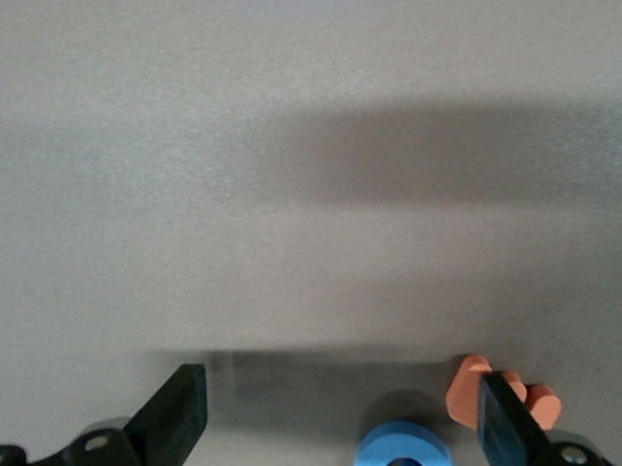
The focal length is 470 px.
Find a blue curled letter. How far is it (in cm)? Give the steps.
Location: (410, 443)
Edges: (356, 459), (450, 459)
Size in pixels = 450 - 356 = 94 px
Real size ~ 3.1 cm
Depth = focal length * real size / size in pixels = 470 * 3.1 / 94 = 15.5 cm
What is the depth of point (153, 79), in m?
0.143
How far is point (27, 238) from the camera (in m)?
0.151
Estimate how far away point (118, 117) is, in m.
0.145
